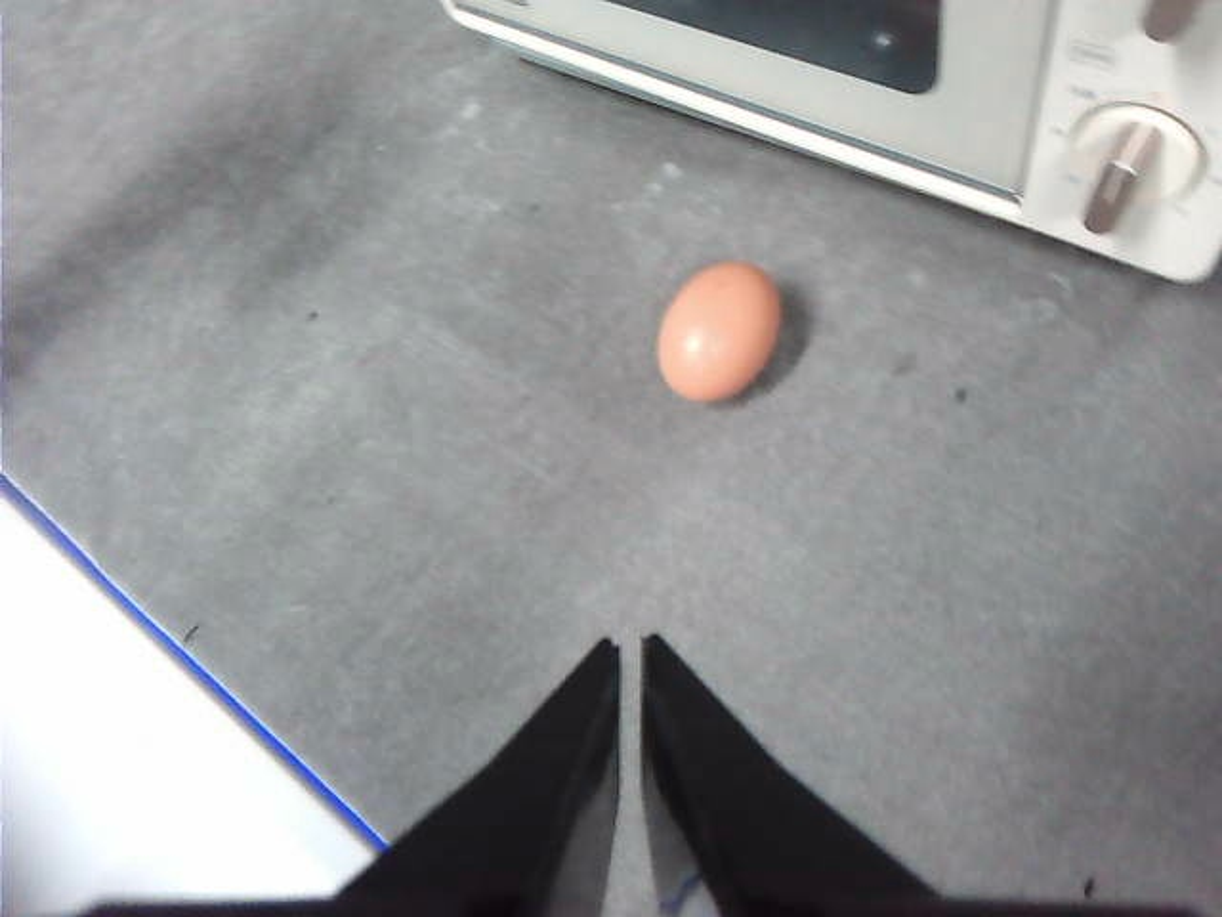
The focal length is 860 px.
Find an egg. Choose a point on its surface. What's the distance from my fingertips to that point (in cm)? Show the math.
Where the fingertips would meet: pixel (633, 662), depth ≈ 12.3 cm
Egg: pixel (720, 331), depth ≈ 32.2 cm
Forward = object depth - fingertip depth = 32.2 - 12.3 = 19.9 cm
Right of the fingertips ≈ 3.4 cm
Down from the fingertips ≈ -7.6 cm
Total distance = sqrt(forward^2 + right^2 + down^2) = sqrt(19.9^2 + 3.4^2 + (-7.6)^2) = 21.6 cm
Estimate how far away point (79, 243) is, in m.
0.492
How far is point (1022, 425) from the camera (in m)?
0.315
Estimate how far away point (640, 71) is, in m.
0.390
